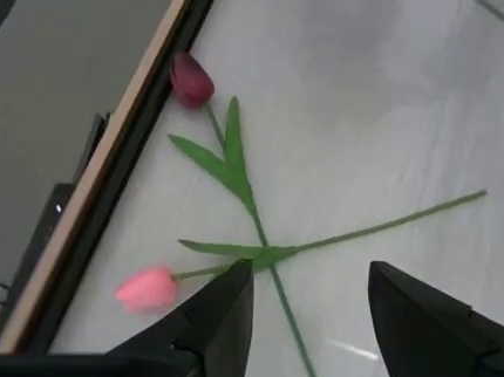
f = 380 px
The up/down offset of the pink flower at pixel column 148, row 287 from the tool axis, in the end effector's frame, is 10.0 centimeters down.
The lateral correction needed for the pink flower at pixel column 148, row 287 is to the left.
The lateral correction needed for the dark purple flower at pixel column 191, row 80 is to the left.
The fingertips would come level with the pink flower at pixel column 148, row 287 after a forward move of 16.4 centimeters.
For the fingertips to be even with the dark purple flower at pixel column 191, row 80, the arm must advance 26.1 centimeters.
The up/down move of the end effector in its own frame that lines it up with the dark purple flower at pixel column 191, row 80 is 5.3 centimeters up.
